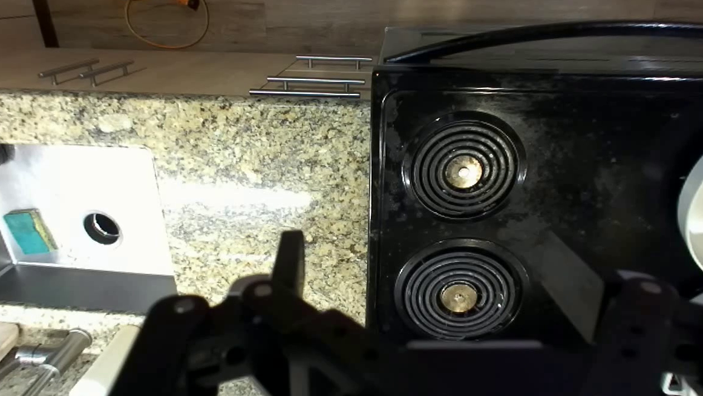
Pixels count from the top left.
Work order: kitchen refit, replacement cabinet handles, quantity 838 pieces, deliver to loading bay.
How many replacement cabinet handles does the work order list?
The work order lists 838 pieces.

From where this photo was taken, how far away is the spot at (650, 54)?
71.8 cm

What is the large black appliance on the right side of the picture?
It is an electric stove with coil burners.

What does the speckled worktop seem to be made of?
Granite or similar stone

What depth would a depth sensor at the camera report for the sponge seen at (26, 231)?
103.9 cm

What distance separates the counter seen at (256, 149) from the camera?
76.4 cm

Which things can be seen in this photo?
In view are a stove, a speckled counter, a sink with a sponge, a faucet, cabinet handles, part of a white round object, a cable on the floor and a dark gripper.

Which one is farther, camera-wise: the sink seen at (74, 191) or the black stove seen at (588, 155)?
The sink

